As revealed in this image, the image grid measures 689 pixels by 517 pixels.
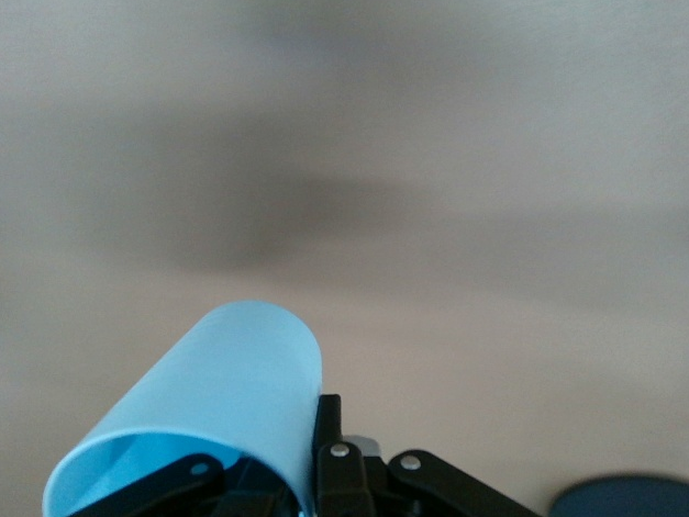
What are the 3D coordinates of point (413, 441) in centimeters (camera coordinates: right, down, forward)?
(6.7, 17.7, 40.7)

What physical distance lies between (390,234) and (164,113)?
0.548ft

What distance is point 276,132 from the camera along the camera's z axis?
0.266 metres

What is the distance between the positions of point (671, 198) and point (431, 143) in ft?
0.463

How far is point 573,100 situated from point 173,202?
0.264m

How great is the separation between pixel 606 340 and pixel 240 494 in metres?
0.299

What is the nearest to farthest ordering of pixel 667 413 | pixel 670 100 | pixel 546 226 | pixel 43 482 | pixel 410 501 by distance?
pixel 410 501 → pixel 670 100 → pixel 546 226 → pixel 667 413 → pixel 43 482

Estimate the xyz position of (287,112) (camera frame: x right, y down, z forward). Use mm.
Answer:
(-35, -89, 258)

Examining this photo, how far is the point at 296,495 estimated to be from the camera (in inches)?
4.19

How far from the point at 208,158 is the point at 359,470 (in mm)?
235

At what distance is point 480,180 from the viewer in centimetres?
25.7

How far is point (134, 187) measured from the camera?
308 mm

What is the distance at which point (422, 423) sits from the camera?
1.278 feet

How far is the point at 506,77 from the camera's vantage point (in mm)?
224

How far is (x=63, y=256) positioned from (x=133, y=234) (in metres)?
0.081

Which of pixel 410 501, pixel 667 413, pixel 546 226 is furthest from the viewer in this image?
pixel 667 413

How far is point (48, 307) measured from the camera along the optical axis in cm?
40.0

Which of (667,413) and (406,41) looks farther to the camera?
(667,413)

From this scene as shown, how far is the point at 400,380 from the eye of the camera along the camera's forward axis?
1.195ft

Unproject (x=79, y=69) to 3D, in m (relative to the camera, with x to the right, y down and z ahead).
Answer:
(-0.168, -0.120, 0.267)

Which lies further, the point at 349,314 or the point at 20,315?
the point at 20,315

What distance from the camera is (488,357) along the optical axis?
333mm

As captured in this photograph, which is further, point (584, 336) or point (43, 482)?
point (43, 482)
